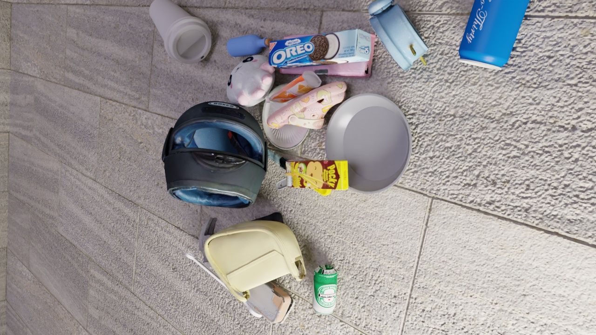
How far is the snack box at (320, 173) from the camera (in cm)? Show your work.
Opposite edges: (285, 175), (348, 175)
Real size ~ 13.3 cm
Size in the image = 348 - 285 = 63 px
Focal length ~ 430 px
Depth = focal length * real size / size in the image = 430 * 13.3 / 63 = 90.8 cm
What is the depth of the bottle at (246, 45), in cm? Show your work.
Opposite edges: (226, 48), (271, 39)
Real size ~ 11.4 cm
Size in the image = sqrt((271 - 226)**2 + (48 - 39)**2) = 46 px
Depth = focal length * real size / size in the image = 430 * 11.4 / 46 = 106.6 cm
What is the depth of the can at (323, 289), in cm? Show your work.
Opposite edges: (326, 264), (323, 314)
Real size ~ 11.2 cm
Size in the image = sqrt((326 - 323)**2 + (314 - 264)**2) = 50 px
Depth = focal length * real size / size in the image = 430 * 11.2 / 50 = 96.3 cm
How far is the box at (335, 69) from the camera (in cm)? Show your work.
Opposite edges: (281, 73), (376, 36)
Real size ~ 22.3 cm
Size in the image = sqrt((376 - 281)**2 + (73 - 36)**2) = 102 px
Depth = focal length * real size / size in the image = 430 * 22.3 / 102 = 94.0 cm
